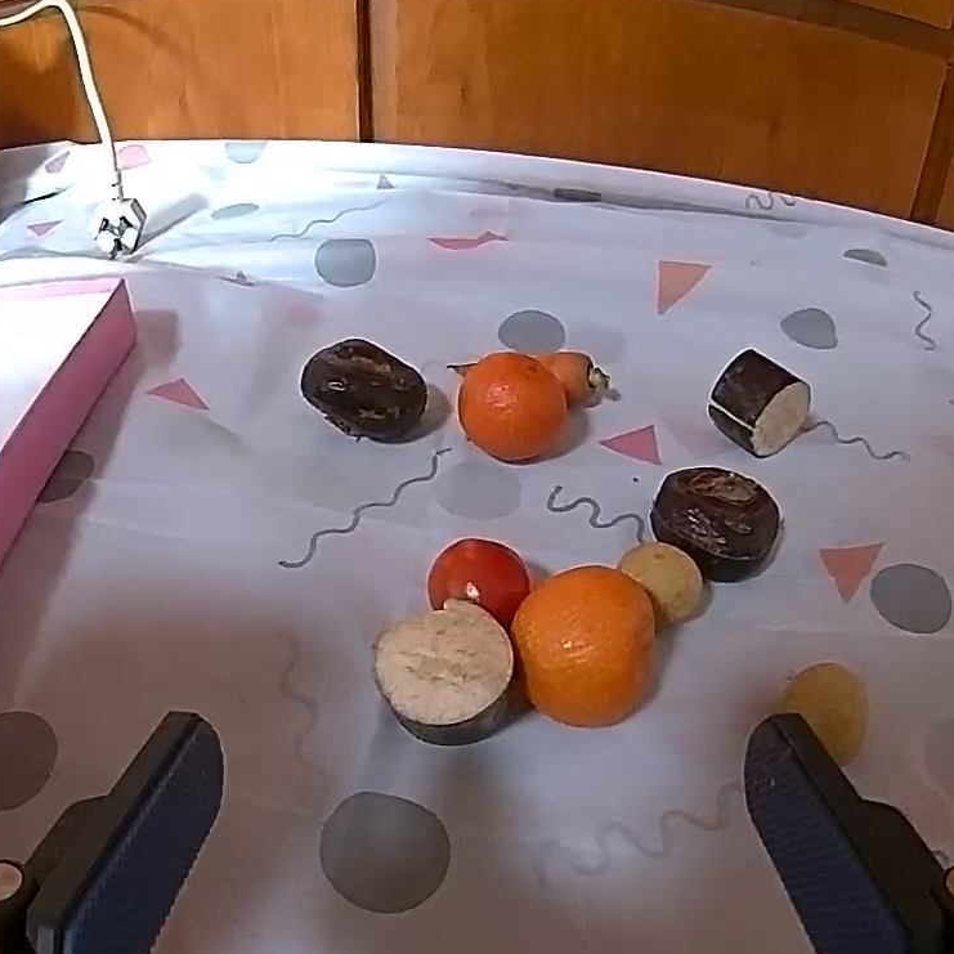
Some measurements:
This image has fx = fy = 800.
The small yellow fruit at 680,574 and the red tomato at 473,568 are 0.060 m apart.
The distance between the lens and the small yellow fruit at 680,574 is 0.222 m.
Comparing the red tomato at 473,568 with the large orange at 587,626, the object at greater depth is the red tomato.
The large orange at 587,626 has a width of 0.033 m.
